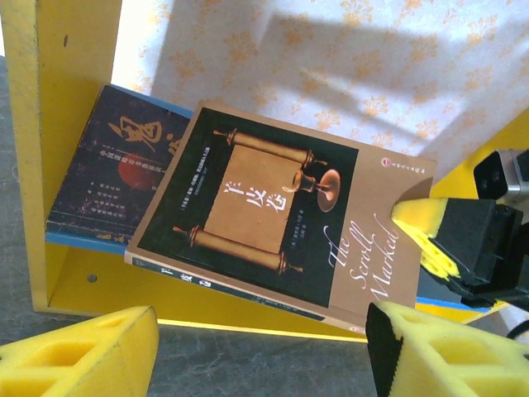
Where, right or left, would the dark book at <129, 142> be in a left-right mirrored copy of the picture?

right

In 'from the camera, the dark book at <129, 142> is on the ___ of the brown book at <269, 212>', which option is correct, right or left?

left

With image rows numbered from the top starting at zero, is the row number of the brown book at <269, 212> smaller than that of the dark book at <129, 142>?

no

